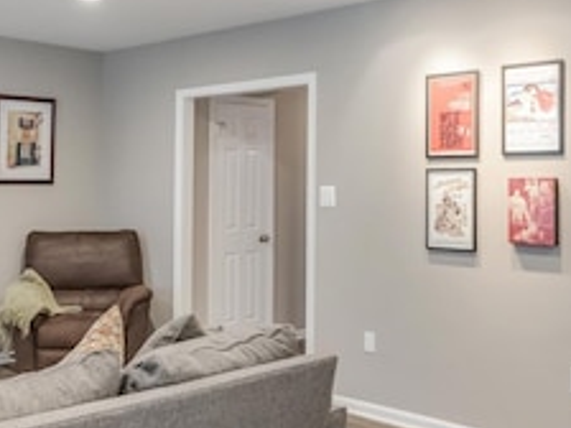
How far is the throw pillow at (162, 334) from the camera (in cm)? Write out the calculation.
Edge pixels: (129, 358), (204, 331)
True size: about 25.1 cm
Size in pixels = sqrt((204 - 129)^2 + (358 - 331)^2) = 80 px
Focal length: about 780 px
Depth = focal length * true size / size in pixels = 780 * 25.1 / 80 = 244.7 cm
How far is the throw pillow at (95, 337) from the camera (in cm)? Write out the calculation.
Edge pixels: (63, 358), (125, 358)
True size: about 17.6 cm
Size in pixels = 125 - 63 = 62 px
Depth = focal length * true size / size in pixels = 780 * 17.6 / 62 = 221.4 cm
